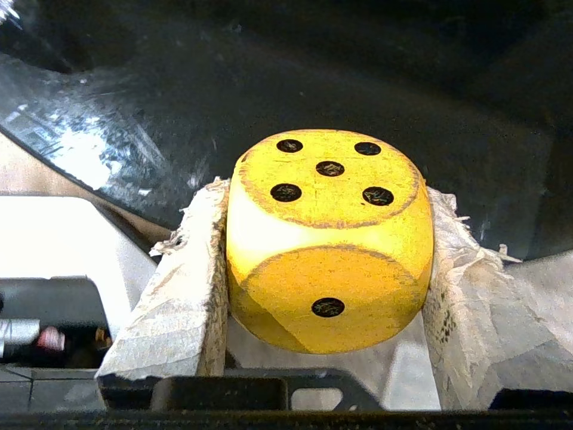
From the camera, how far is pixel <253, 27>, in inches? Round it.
Close to 12 inches.
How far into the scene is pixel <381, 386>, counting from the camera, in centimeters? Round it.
I'd say 69 centimeters.
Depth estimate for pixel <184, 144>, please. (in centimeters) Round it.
29 centimeters from the camera.
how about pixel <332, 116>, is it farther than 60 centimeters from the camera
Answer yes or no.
No
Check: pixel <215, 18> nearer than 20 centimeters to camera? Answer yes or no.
No
